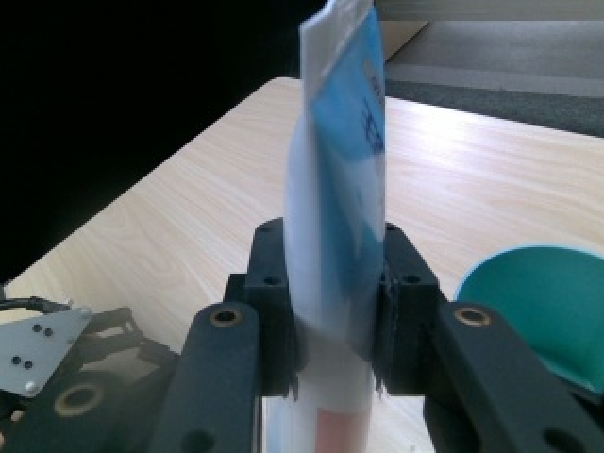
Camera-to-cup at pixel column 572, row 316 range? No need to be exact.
Approximately 23 cm.
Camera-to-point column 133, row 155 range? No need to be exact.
Approximately 101 cm.
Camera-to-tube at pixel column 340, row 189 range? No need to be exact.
Approximately 7 cm.
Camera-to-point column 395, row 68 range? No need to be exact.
Approximately 192 cm.
